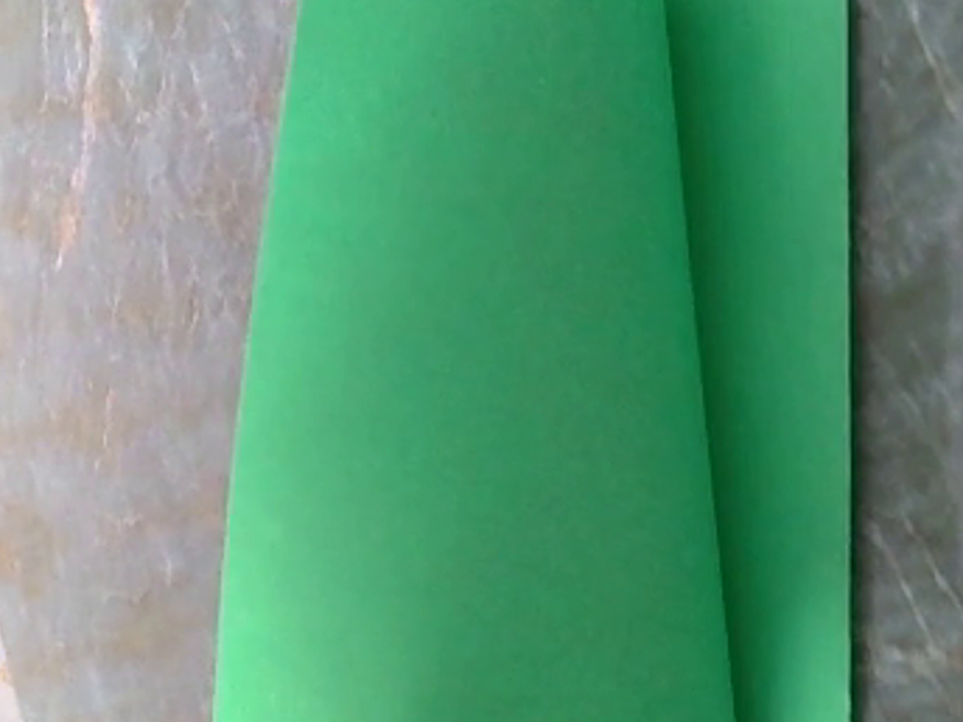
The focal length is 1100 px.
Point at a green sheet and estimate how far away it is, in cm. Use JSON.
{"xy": [477, 625], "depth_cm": 9.6}
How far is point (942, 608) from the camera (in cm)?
9.4
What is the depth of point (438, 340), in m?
0.093
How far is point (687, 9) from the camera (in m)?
0.102
